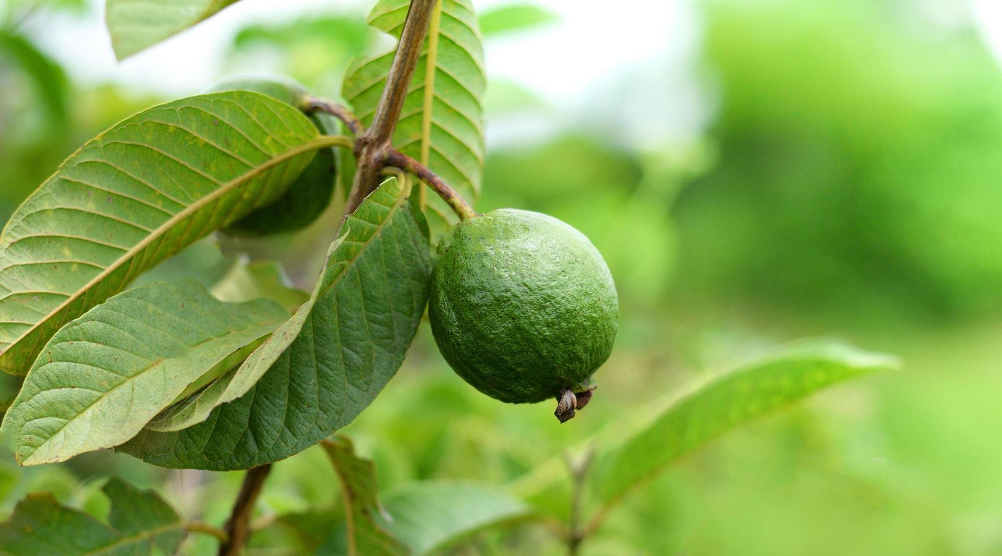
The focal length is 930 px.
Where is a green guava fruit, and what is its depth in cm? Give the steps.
Pixel: (524, 308)
Opposite edges: (466, 220), (584, 403)
Apparent size = sqrt((584 - 466)**2 + (403 - 220)**2) = 218 px
Physical size ~ 6.1 cm
Distance from the camera = focal length * physical size / apparent size = 930 * 6.1 / 218 = 26.0 cm
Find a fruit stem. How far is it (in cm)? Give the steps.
Pixel: (431, 181)
Opposite edges: (387, 149), (475, 215)
Apparent size = sqrt((475 - 387)**2 + (215 - 149)**2) = 110 px
Physical size ~ 3.4 cm
Distance from the camera = focal length * physical size / apparent size = 930 * 3.4 / 110 = 28.7 cm
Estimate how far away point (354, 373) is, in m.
0.266
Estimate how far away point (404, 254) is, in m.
0.279
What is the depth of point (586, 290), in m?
0.264
